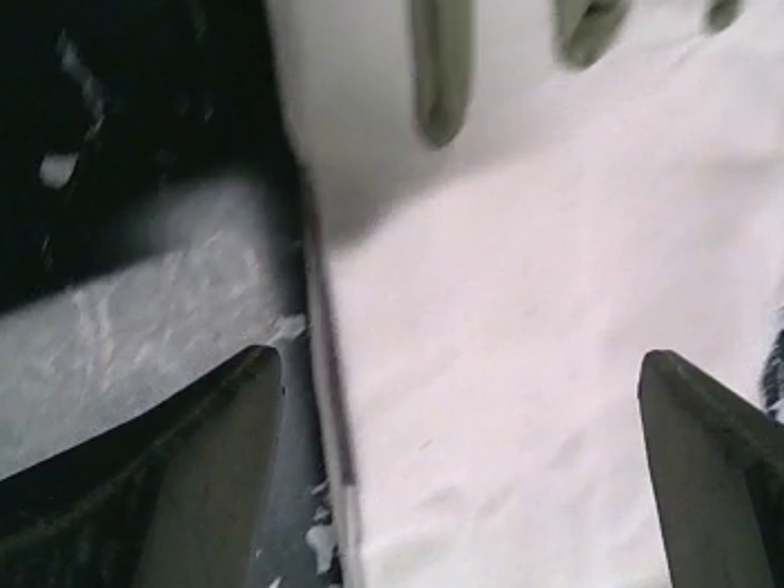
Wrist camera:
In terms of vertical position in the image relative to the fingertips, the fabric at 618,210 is further up.
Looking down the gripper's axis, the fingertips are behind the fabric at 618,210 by 2 in.
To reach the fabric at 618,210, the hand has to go right.
